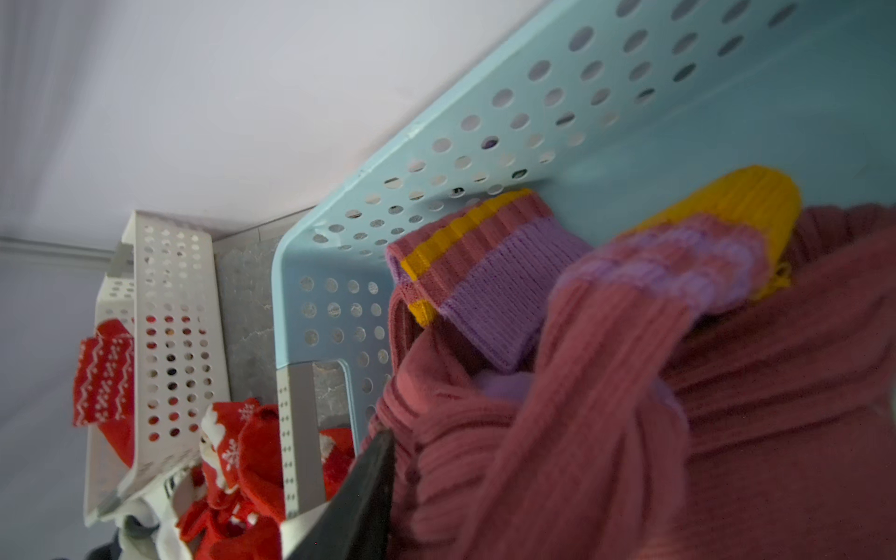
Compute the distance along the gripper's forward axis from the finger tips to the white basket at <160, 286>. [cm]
26.3 cm

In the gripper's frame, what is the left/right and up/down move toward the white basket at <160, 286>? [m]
0.350 m to the left; 0.094 m down

